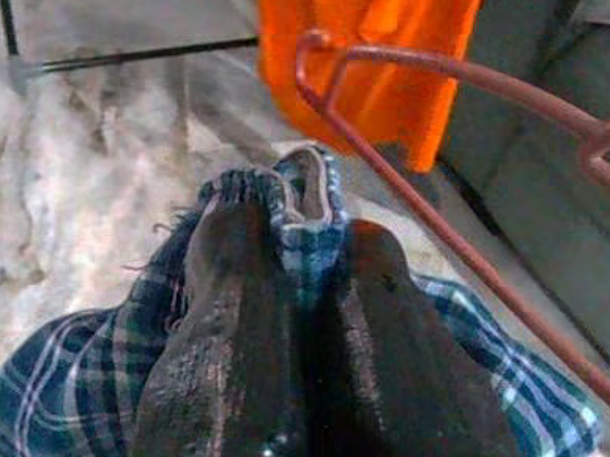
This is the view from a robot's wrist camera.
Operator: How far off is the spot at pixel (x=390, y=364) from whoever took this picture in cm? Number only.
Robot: 6.5
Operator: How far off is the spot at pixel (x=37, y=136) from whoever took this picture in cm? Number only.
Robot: 102.6
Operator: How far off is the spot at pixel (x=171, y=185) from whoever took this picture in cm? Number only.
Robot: 104.4
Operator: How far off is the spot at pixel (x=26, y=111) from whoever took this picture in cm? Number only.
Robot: 105.4
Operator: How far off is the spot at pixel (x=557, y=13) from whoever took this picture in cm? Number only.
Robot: 94.6
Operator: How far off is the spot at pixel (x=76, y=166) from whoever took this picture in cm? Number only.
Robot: 101.0
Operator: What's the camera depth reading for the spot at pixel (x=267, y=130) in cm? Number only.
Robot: 119.9
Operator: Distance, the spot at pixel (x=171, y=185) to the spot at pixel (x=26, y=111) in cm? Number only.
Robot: 28.7
